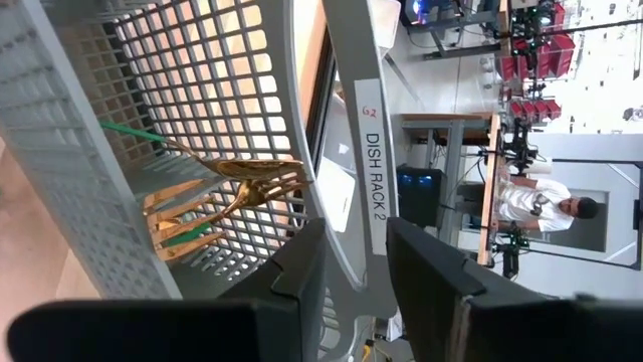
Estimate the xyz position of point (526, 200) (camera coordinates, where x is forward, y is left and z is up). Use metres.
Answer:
(2.833, -1.817, -0.185)

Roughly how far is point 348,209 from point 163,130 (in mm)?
1579

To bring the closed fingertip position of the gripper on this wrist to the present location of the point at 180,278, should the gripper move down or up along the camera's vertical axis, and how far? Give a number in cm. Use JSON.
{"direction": "down", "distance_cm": 6.2}

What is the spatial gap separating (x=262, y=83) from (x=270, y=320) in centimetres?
16.3

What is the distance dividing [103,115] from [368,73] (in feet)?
0.626

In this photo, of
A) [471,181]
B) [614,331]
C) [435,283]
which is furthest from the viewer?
[471,181]

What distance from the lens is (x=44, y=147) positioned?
6.20 inches

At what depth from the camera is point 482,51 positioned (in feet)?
10.897

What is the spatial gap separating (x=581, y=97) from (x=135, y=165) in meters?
5.161

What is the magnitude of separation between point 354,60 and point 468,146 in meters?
3.266

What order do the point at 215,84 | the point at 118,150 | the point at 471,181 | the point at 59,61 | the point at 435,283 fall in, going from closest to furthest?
the point at 435,283 < the point at 59,61 < the point at 215,84 < the point at 118,150 < the point at 471,181

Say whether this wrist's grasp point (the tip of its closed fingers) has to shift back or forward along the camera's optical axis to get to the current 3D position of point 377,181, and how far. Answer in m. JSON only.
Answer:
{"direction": "forward", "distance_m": 0.061}

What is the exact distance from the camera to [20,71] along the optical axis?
0.427 feet

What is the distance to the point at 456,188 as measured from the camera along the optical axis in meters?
2.951

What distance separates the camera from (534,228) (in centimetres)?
291.5

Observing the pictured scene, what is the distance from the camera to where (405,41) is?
3047 millimetres

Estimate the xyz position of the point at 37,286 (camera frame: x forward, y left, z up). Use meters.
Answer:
(0.210, 0.185, -0.070)

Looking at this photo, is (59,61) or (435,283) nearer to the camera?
(435,283)

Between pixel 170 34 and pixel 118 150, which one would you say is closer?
pixel 170 34

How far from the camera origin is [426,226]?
108.82 inches

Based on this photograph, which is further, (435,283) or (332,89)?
(332,89)

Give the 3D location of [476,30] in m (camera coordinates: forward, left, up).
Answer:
(3.324, -1.613, 1.539)

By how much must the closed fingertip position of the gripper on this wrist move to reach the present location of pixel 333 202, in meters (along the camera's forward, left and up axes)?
(1.579, -0.053, -0.101)

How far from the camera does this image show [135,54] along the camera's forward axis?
224 mm

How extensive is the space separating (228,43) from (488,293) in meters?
0.182

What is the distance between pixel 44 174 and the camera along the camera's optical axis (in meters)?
0.178

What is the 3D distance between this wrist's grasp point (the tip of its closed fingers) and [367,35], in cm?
8.8
